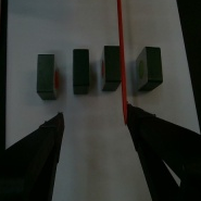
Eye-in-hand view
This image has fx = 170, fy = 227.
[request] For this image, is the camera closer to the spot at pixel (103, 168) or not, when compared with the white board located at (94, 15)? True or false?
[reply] True
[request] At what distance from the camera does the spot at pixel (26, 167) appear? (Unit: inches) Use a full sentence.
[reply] Relative to the camera, the spot at pixel (26, 167) sits at a depth of 2.8 in.
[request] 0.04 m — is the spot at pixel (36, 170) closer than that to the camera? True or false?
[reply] False
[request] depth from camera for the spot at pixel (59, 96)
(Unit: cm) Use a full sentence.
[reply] The spot at pixel (59, 96) is at a depth of 22.2 cm.
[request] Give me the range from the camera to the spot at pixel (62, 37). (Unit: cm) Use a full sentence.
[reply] The spot at pixel (62, 37) lies at roughly 23.7 cm from the camera.
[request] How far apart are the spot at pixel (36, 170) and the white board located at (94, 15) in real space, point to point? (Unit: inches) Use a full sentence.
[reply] The distance separating the spot at pixel (36, 170) and the white board located at (94, 15) is roughly 8.1 in.
